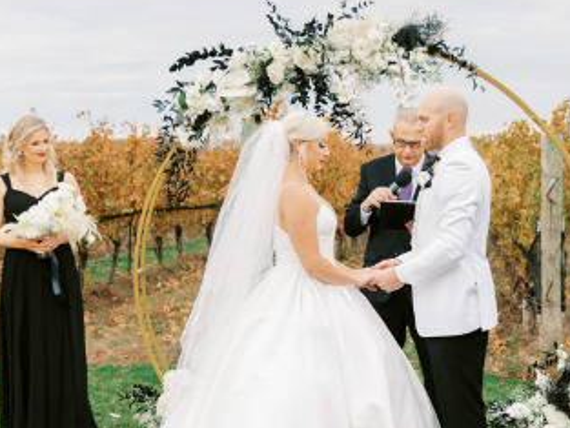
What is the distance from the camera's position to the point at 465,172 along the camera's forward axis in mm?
4903

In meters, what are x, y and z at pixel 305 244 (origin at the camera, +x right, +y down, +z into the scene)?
(0.11, 0.16, 5.15)

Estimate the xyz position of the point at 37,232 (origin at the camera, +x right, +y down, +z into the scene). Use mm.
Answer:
(-1648, 128, 6841)

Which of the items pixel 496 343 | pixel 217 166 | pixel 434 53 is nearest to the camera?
pixel 434 53

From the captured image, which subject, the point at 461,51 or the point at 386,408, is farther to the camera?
the point at 461,51

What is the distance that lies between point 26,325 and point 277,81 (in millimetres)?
2488

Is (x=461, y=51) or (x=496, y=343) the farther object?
(x=496, y=343)

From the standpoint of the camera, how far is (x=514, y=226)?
1202cm

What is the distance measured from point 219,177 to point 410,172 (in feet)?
38.2

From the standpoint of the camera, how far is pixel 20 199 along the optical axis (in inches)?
279

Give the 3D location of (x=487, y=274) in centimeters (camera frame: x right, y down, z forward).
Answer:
(107, 32, 511)

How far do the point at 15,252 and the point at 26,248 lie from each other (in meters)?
0.13

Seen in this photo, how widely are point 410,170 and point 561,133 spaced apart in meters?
5.50

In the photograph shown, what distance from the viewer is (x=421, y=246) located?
16.9 ft

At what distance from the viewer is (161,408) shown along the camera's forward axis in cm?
681

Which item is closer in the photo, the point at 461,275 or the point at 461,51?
the point at 461,275

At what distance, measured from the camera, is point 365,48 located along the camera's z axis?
236 inches

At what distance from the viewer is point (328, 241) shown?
5.34 m

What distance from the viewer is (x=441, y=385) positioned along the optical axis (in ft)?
16.6

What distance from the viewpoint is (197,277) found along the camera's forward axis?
17.6 metres

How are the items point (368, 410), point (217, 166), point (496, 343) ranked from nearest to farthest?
point (368, 410) → point (496, 343) → point (217, 166)

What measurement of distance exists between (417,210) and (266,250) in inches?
33.6

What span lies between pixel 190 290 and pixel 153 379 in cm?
633
